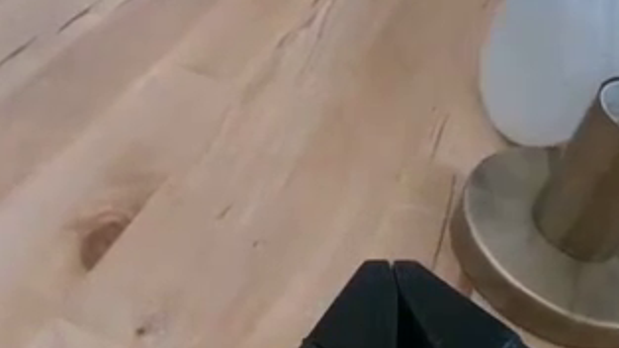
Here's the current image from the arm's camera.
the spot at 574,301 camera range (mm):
234
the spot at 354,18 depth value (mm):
383
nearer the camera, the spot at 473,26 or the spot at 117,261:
spot at 117,261
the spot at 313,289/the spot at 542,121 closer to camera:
spot at 313,289
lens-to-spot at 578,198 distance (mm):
236
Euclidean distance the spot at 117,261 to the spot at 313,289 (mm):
72
